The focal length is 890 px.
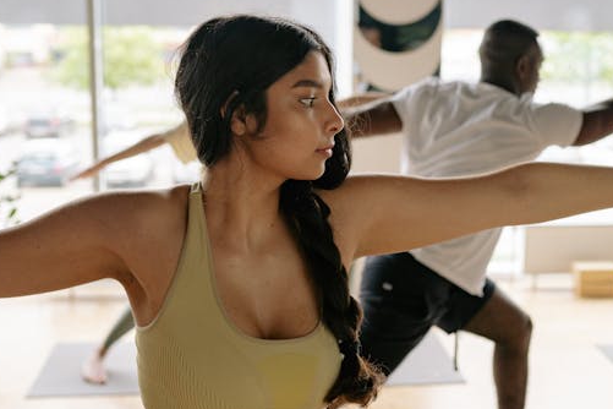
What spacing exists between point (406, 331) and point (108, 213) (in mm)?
1300

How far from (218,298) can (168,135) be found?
5.71 ft

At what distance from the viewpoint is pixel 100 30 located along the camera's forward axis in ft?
15.5

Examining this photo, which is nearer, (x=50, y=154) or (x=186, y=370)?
(x=186, y=370)

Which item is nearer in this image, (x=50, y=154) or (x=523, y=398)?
(x=523, y=398)

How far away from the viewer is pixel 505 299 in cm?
246

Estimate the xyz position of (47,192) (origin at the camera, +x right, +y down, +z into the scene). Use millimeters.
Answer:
(-1416, -65, 4937)

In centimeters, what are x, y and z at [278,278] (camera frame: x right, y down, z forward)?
(-4, 10, 122)

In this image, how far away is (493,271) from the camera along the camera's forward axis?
499cm

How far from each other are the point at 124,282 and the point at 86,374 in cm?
246

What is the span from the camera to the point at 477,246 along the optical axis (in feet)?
7.64

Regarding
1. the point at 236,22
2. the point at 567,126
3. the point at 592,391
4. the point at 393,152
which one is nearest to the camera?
the point at 236,22

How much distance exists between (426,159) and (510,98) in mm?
286

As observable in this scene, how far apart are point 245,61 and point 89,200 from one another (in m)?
0.26

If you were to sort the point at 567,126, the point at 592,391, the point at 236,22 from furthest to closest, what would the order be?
1. the point at 592,391
2. the point at 567,126
3. the point at 236,22

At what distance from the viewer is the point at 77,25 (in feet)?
15.4

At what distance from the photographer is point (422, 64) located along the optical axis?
4.56m

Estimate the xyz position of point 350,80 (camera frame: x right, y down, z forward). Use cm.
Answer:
(23, -65, 463)

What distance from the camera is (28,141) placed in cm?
484

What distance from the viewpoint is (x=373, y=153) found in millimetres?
4558

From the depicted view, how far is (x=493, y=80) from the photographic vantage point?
2429 mm

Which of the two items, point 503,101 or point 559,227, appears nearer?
point 503,101

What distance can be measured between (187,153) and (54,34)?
2247 mm
